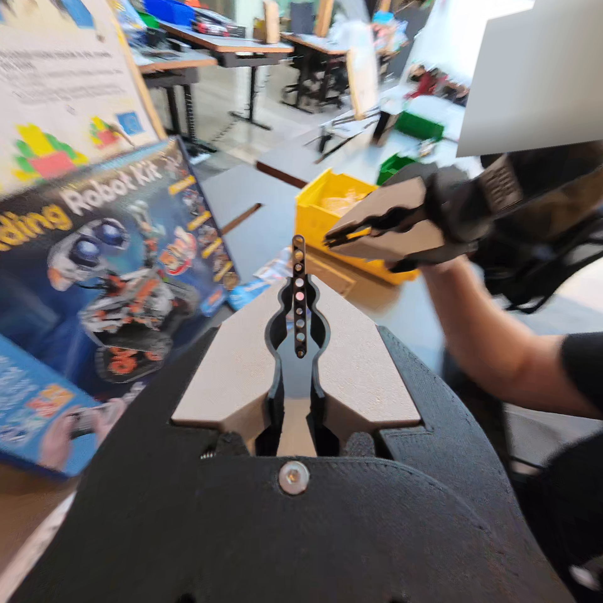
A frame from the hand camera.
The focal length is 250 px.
In camera coordinates, the black perforated beam seen at (299,295) has a depth of 5.7 inches.
The spot at (228,414) has a depth from the camera of 2.6 inches.
From the lens, the yellow bin seen at (313,217) is about 20.8 inches away.
The spot at (261,102) sits 149.9 inches from the camera.
The spot at (188,386) is at a depth of 2.9 inches.
The spot at (419,129) lies at roughly 55.0 inches from the camera.
Along the optical axis, the spot at (318,43) is offset behind the spot at (429,237) by 130.9 inches.
The spot at (247,122) is at a depth of 123.2 inches.
